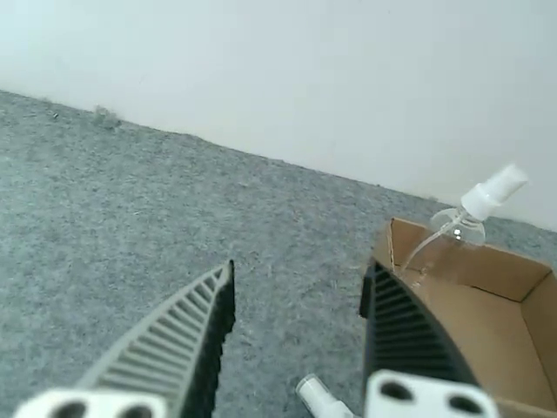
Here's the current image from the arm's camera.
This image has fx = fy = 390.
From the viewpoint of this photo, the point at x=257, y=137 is 46.7 centimetres away.
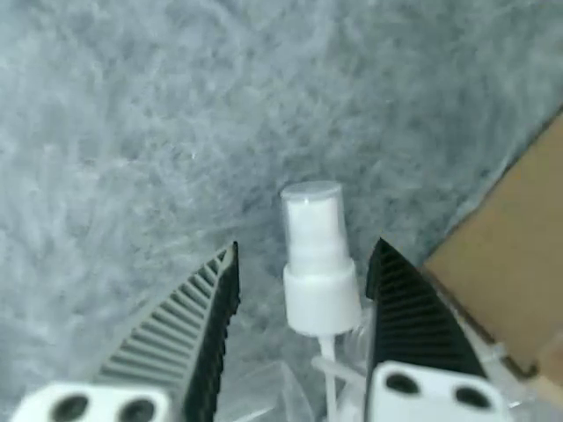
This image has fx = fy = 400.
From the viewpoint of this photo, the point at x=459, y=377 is 7.9 centimetres away.
